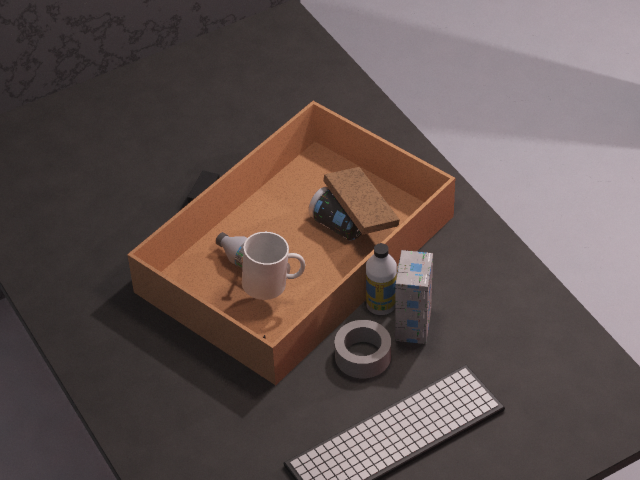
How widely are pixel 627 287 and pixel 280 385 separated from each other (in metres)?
1.31

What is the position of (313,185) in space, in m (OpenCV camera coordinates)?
(-0.015, -0.123, 3.660)

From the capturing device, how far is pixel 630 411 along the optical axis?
3212 mm

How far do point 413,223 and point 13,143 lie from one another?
99.4cm

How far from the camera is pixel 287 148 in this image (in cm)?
367.3

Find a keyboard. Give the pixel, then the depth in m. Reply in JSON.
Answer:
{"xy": [400, 431], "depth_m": 3.174}

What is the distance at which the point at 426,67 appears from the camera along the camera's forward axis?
4.84m

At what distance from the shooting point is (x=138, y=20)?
12.770 ft

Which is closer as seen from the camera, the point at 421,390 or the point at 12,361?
the point at 421,390

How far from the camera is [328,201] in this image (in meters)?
3.52

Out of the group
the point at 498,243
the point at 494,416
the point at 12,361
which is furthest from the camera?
the point at 12,361

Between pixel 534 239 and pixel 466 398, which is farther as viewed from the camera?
pixel 534 239

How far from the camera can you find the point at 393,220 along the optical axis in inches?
135.77

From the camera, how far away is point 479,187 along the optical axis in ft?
14.74

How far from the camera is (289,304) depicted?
3422mm

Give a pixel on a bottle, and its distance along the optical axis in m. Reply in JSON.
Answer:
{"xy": [381, 281], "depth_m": 3.321}

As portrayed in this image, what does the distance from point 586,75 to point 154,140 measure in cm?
157.1

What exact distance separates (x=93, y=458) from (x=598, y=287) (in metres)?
1.37

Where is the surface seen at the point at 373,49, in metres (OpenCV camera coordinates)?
(0.161, -0.575, 4.902)
